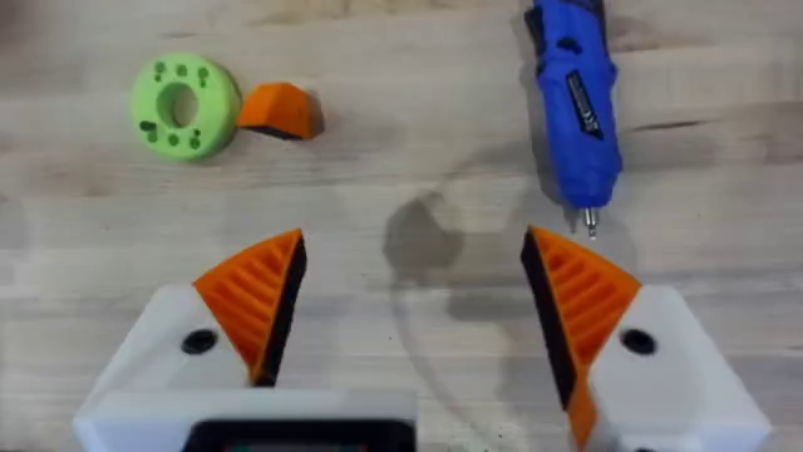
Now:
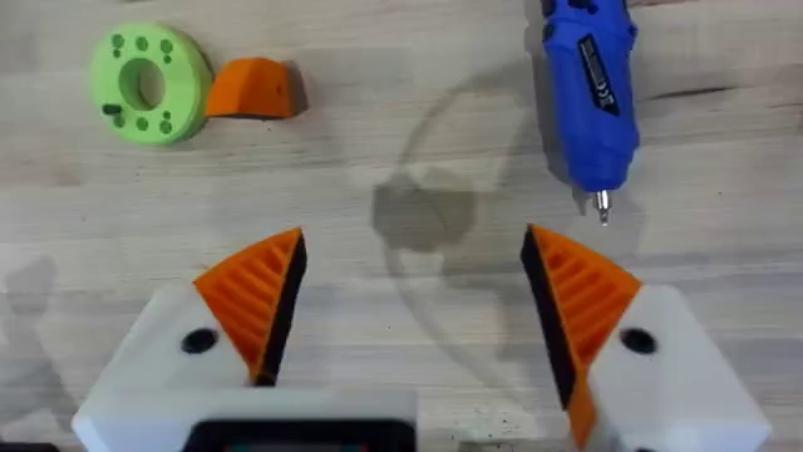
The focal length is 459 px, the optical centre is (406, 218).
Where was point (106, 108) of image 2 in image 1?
[142, 125]
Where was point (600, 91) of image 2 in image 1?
[586, 118]
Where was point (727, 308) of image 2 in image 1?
[710, 325]
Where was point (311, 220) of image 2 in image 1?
[321, 233]
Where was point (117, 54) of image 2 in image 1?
[158, 79]
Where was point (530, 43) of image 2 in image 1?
[524, 79]
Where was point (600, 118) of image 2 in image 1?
[586, 141]
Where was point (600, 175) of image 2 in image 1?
[588, 192]
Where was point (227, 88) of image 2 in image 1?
[257, 103]
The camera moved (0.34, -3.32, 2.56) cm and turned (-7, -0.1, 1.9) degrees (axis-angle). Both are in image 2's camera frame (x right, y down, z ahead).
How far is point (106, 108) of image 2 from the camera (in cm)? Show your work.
Same point in image 1: (142, 125)
Lens distortion: small
Corrected for the turn = (142, 125) rotated by (7, 0.1, -1.9) degrees = (131, 74)
Shift in y = 74 − 108 = -34 px
Pixels from centre = 74 − 218 = -144 px
Depth = (focal length × move down − pixels from centre × move ahead) ÷ shift = (459 × (-3.32) − (-144) × 2.56) ÷ (-34) = (-1523.88 − (-368.64)) ÷ (-34) = -1155.24 ÷ (-34) = 34.0 cm
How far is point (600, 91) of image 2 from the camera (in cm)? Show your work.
Same point in image 1: (586, 118)
Lens distortion: small
Corrected for the turn = (586, 118) rotated by (7, 0.1, -1.9) degrees = (589, 51)
Shift in y = 51 − 91 = -40 px
Pixels from centre = 51 − 218 = -167 px
Depth = (focal length × move down − pixels from centre × move ahead) ÷ shift = (459 × (-3.32) − (-167) × 2.56) ÷ (-40) = (-1523.88 − (-427.52)) ÷ (-40) = -1096.36 ÷ (-40) = 27.4 cm
